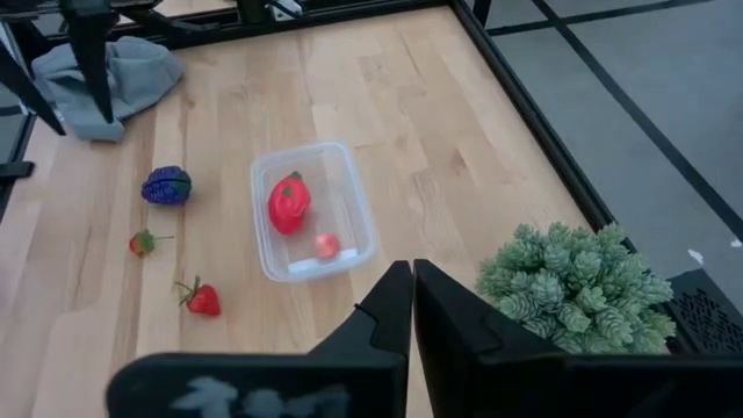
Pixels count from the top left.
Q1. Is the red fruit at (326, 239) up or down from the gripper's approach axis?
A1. Shift down.

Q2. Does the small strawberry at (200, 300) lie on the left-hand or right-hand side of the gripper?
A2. Left, as far as I can tell.

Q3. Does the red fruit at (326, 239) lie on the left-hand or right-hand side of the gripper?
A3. Left, as far as I can tell.

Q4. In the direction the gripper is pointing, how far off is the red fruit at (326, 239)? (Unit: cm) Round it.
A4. 31 cm from the fingertips.

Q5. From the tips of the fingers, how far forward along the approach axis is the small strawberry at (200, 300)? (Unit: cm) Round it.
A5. About 24 cm.

